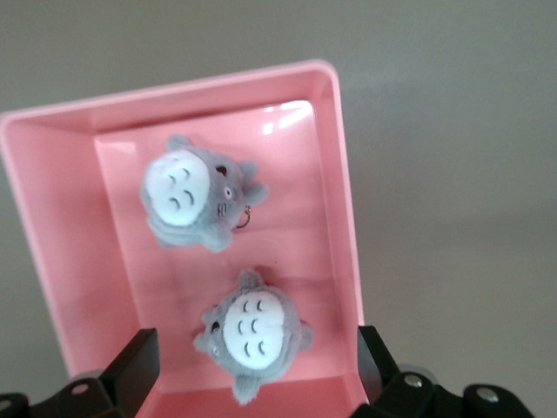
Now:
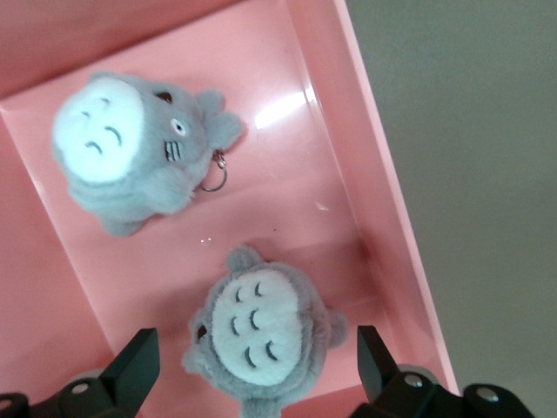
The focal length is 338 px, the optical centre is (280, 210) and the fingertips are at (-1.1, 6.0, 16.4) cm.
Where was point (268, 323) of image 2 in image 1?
[262, 329]
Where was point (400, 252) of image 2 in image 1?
[352, 296]
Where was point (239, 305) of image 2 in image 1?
[245, 314]
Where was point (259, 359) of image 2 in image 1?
[253, 351]
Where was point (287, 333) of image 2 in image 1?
[273, 338]
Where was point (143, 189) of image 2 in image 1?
[201, 234]
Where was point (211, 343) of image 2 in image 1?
[222, 335]
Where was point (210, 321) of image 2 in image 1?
[223, 320]
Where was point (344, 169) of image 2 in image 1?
[331, 231]
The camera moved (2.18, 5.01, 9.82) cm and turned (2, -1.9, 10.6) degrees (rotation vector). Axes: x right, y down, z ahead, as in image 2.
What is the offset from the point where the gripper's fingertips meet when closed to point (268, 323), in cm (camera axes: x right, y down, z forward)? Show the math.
In image 1: (262, 329)
Lens distortion: small
Without the rotation = (262, 329) rotated by (-2, 1.9, -10.6) degrees = (297, 343)
Shift in x = 297 - 268 = 29 px
Pixels from centre = 297 - 280 = 17 px
Depth = (focal length × move right - pixels from centre × move ahead) / shift = (338 × 2.18 - 17 × 9.82) / 29 = (736.84 - 166.94) / 29 = 569.9 / 29 = 19.7 cm
Right of the camera = (x - centre x) × depth / focal length = (268 - 280) × 19.7 / 338 = -0.7 cm
Down from the camera = (y - centre y) × depth / focal length = (323 - 210) × 19.7 / 338 = 6.6 cm
From the fingertips = (right, down, depth) - fingertips = (-0.7, 6.6, 19.7) - (-1.1, 6.0, 16.4) = (0.4, 0.6, 3.3) cm
Between the fingers? no
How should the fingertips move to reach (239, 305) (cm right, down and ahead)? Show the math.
In image 1: (245, 314)
Lens distortion: small
Without the rotation = (245, 314) rotated by (-2, 1.9, -10.6) degrees = (277, 330)
Shift in x = 277 - 239 = 38 px
Pixels from centre = 277 - 280 = -3 px
Depth = (focal length × move right - pixels from centre × move ahead) / shift = (338 × 2.18 - (-3) × 9.82) / 38 = (736.84 - (-29.46)) / 38 = 766.3 / 38 = 20.2 cm
Right of the camera = (x - centre x) × depth / focal length = (239 - 280) × 20.2 / 338 = -2.5 cm
Down from the camera = (y - centre y) × depth / focal length = (305 - 210) × 20.2 / 338 = 5.7 cm
From the fingertips = (right, down, depth) - fingertips = (-2.5, 5.7, 20.2) - (-1.1, 6.0, 16.4) = (-1.4, -0.3, 3.8) cm
Between the fingers? no
